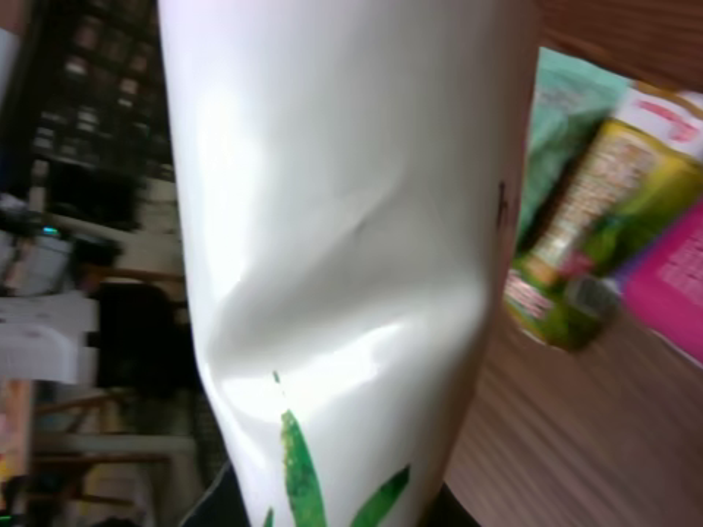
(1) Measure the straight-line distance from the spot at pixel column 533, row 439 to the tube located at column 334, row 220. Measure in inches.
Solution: 10.0 in.
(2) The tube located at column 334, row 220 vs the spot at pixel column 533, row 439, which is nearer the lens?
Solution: The tube located at column 334, row 220.
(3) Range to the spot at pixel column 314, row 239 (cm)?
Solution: 6.5 cm.
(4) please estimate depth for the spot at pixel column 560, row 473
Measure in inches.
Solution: 2.7 in.
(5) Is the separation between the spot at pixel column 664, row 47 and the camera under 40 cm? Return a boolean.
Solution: True
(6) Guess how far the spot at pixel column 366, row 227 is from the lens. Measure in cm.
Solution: 6.6 cm.
